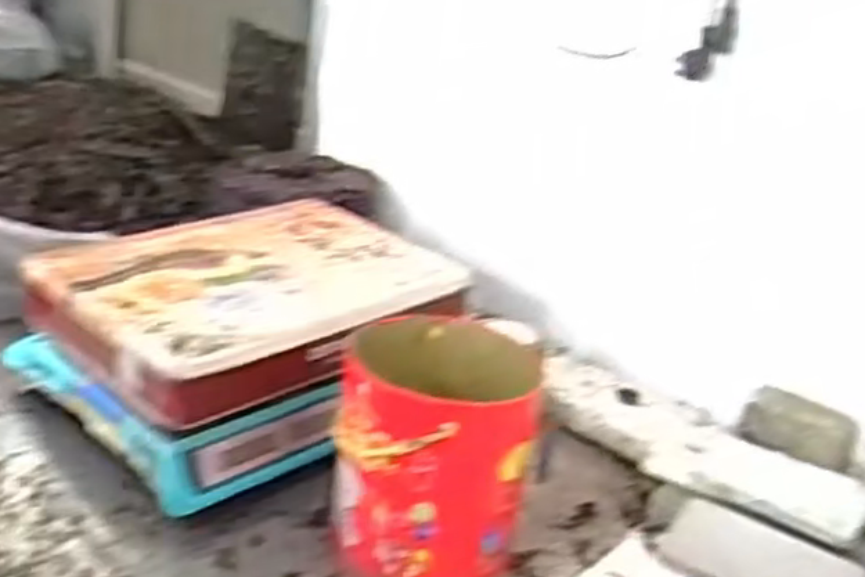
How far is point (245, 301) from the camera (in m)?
0.94
